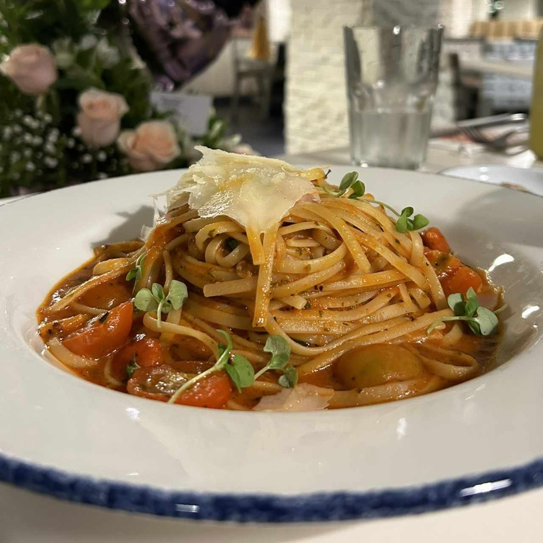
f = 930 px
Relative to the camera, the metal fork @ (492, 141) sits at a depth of 0.947m.
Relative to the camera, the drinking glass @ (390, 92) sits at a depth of 0.863m.
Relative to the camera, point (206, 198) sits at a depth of 0.571m.
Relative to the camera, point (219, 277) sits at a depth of 0.578m.
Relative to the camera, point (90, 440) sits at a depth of 0.434m.
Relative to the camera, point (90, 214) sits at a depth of 0.678m.
